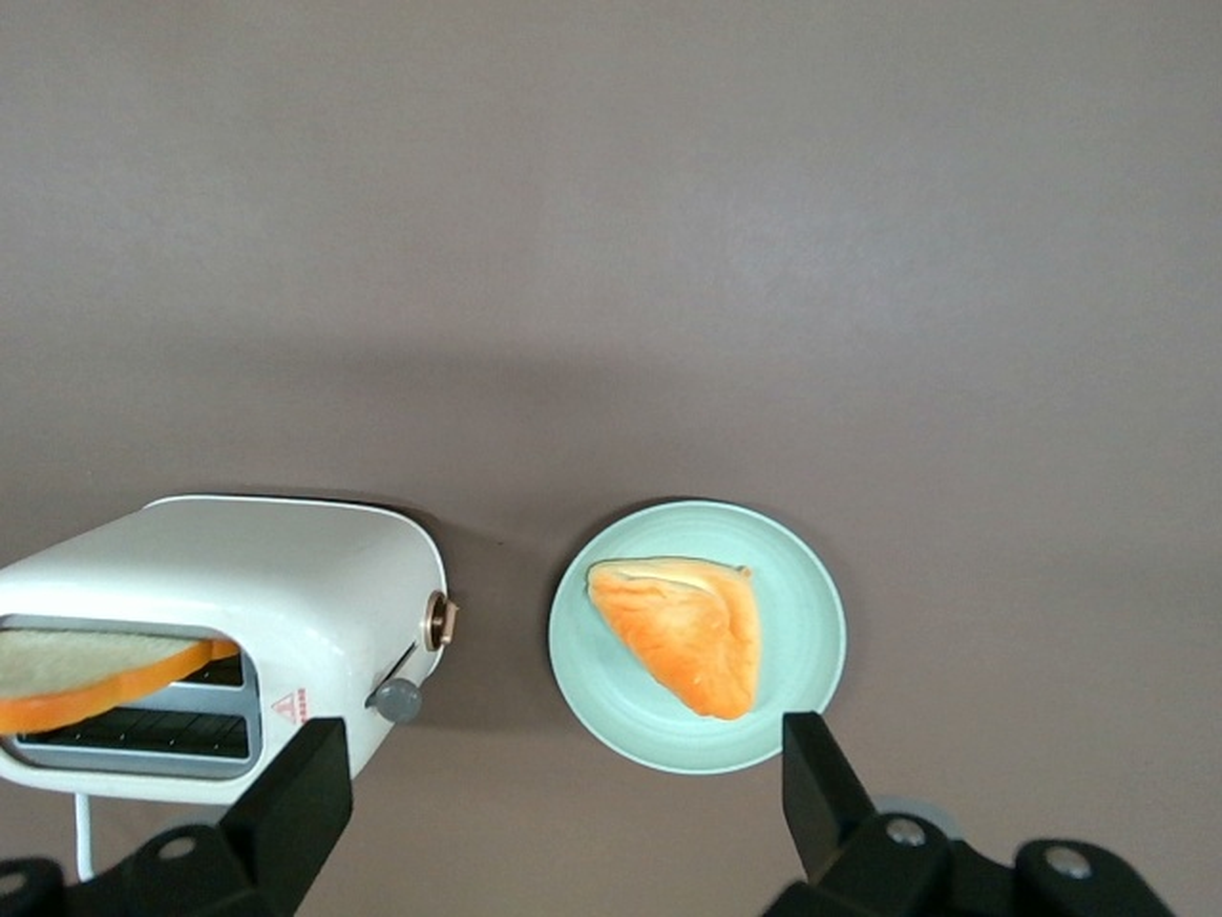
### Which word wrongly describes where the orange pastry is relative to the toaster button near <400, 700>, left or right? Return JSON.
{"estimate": "left"}

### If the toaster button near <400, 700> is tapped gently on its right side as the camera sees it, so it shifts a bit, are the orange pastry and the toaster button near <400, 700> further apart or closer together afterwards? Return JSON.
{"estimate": "further apart"}

